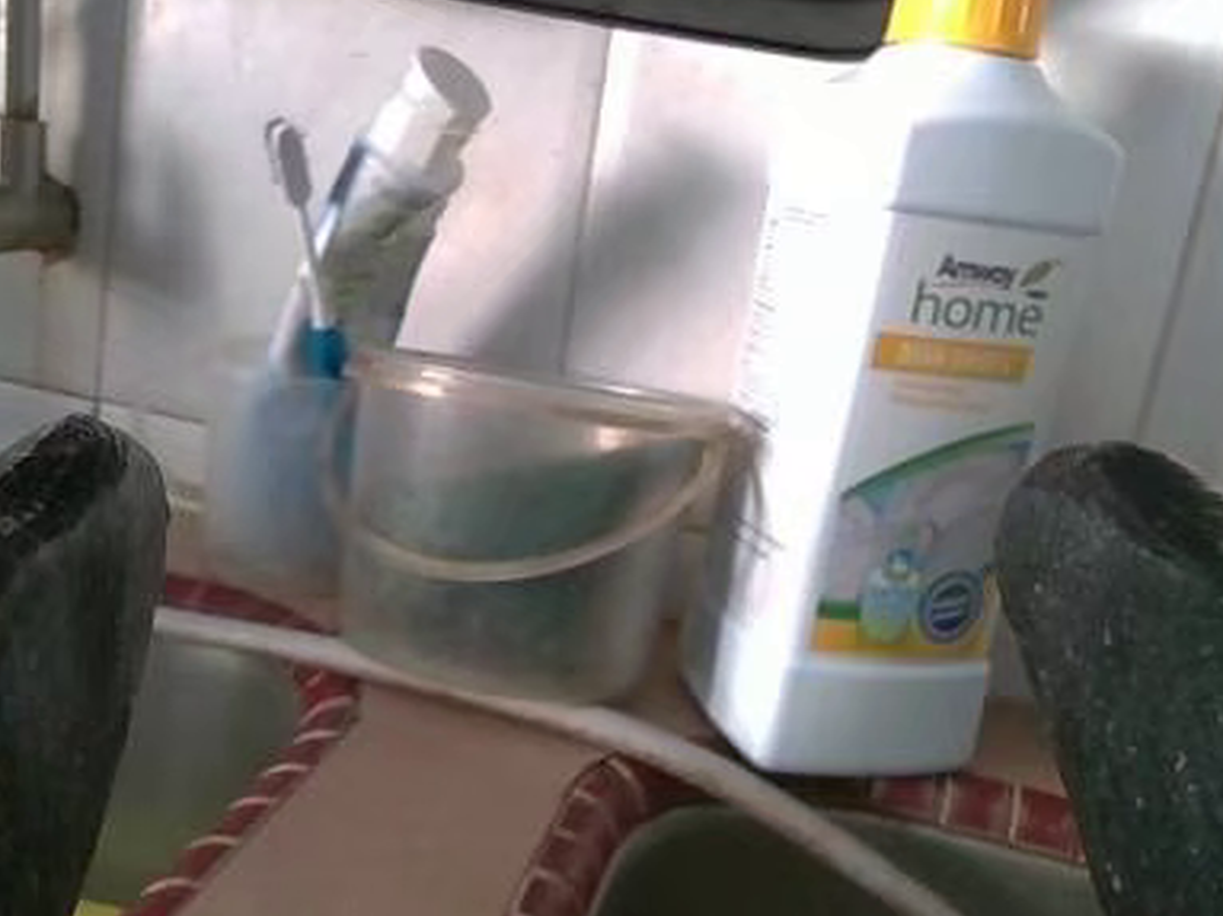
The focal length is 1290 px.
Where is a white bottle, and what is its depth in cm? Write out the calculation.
Position in the image: (937, 209)
Opposite edges: (748, 329), (1048, 405)
Apparent size = √((1048 − 748)² + (405 − 329)²) = 309 px
True size ≈ 8.4 cm
Depth = focal length × true size / apparent size = 1290 × 8.4 / 309 = 35.1 cm
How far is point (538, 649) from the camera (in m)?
0.360
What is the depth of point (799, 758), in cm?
35.9
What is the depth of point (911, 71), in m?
0.335
